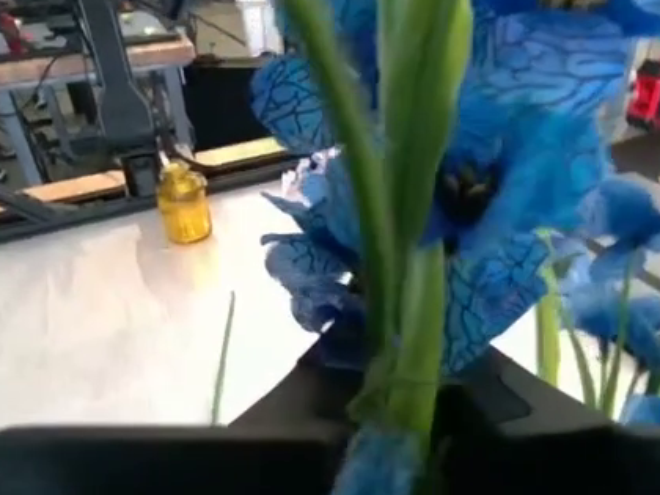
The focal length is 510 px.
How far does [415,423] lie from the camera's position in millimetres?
73

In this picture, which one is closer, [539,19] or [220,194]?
[539,19]

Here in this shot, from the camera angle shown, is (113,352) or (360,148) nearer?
(360,148)

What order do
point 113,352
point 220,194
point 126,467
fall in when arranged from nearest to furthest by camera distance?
point 126,467, point 113,352, point 220,194

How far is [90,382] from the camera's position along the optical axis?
0.473 m

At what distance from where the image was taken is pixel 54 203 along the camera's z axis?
0.733m

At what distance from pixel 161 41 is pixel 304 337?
1823mm

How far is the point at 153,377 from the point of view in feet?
1.556

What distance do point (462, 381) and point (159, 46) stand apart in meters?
2.112

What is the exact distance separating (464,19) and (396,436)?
5.8 cm

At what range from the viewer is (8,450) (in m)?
0.036

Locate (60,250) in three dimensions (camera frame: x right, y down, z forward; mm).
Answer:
(-354, 4, 671)

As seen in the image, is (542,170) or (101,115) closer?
(542,170)

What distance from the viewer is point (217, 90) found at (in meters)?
2.747

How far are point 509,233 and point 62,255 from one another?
696 mm

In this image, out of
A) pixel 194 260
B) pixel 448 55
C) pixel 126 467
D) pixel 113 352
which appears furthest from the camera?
pixel 194 260

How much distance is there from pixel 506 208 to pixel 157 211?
2.395ft

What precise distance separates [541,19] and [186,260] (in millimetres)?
599

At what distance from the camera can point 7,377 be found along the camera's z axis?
485mm

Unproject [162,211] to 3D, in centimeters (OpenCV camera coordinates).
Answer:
(-21.4, -4.6, 65.2)

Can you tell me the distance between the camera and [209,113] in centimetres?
281.3

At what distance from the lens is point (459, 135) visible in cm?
7.5

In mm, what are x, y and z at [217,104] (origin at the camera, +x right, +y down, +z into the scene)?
(-616, -785, 2787)
